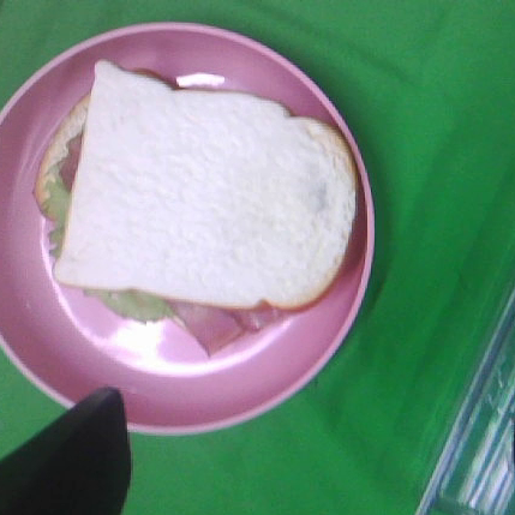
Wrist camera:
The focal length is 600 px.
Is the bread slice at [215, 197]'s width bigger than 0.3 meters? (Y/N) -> N
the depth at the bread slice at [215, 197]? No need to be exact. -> 28 centimeters, roughly.
